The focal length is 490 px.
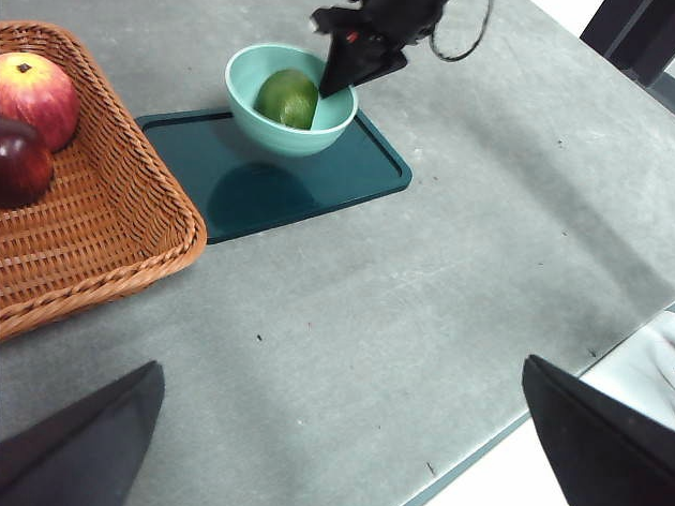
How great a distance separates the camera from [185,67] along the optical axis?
0.563m

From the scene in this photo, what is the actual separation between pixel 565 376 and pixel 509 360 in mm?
349

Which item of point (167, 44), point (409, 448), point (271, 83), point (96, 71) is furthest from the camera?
point (167, 44)

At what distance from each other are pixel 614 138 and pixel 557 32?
1.104ft

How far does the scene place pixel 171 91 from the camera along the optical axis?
53.0cm

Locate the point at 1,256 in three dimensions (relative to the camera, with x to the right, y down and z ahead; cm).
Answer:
(-23.8, 0.3, 35.0)

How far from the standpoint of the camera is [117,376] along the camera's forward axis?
33.2 centimetres

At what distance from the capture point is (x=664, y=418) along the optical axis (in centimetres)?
44.1

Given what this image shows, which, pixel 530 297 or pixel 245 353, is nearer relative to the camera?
pixel 245 353

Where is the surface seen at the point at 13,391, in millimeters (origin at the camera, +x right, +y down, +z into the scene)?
(-202, 87, 308)

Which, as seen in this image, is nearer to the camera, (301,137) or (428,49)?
(301,137)

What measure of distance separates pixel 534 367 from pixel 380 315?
1.020 ft

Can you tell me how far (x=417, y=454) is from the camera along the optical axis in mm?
356

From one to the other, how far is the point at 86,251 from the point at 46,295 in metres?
0.092

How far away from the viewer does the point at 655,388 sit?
460 mm

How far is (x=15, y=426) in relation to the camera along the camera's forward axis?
0.974ft

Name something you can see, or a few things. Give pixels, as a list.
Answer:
- bowl (249, 102)

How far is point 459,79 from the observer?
73.4 cm
